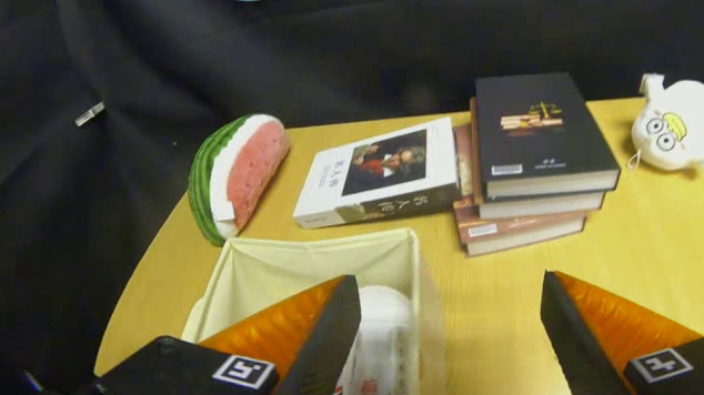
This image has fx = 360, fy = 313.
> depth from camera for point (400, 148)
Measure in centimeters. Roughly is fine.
56 centimeters
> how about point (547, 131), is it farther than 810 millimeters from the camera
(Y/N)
N
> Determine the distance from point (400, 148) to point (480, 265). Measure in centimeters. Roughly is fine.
24 centimeters
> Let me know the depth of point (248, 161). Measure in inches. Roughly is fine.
25 inches
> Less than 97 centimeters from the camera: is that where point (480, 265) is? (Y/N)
Y
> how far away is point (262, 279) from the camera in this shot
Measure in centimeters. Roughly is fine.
38 centimeters
